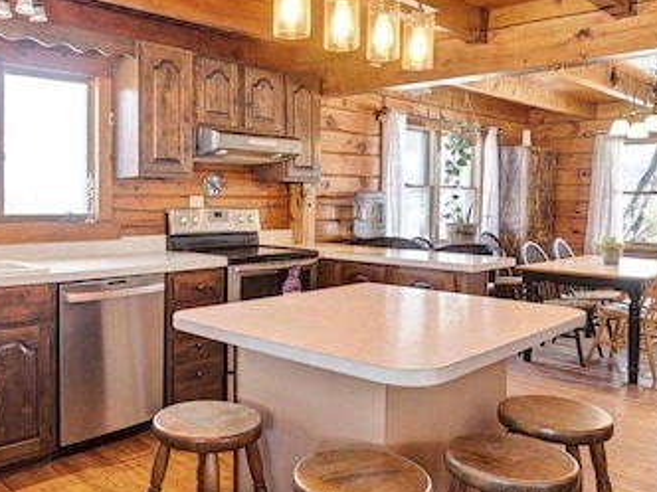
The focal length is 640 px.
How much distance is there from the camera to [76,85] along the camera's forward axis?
3642 mm

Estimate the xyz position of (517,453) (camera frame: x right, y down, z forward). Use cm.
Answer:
(48, 54, 174)

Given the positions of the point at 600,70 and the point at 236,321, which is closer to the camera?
the point at 236,321

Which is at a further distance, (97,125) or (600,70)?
(600,70)

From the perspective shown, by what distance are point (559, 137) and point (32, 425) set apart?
705cm

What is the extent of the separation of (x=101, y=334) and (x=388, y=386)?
5.96 ft

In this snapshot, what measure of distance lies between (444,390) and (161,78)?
2533 mm

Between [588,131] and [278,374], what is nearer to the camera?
[278,374]

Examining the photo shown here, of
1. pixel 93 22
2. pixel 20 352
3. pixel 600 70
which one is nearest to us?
pixel 20 352

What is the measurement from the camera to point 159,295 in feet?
10.9

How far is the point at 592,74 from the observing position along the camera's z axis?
5782 millimetres

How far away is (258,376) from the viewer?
2091mm

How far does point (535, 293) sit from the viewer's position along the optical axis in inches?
220

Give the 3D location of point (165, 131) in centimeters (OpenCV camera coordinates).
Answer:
(-97, -68, 366)

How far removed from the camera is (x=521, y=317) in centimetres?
222

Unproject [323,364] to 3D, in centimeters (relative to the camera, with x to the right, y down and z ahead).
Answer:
(-2, 30, 165)

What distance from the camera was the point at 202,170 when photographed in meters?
4.31

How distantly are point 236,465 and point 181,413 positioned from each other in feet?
1.11

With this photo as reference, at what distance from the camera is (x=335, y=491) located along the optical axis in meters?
1.49

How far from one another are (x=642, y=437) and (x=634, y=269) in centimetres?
197

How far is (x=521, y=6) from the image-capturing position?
3.81 m

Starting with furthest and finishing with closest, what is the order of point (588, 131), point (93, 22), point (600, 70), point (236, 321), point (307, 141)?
point (588, 131) > point (600, 70) > point (307, 141) > point (93, 22) > point (236, 321)

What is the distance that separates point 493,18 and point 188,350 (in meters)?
2.65
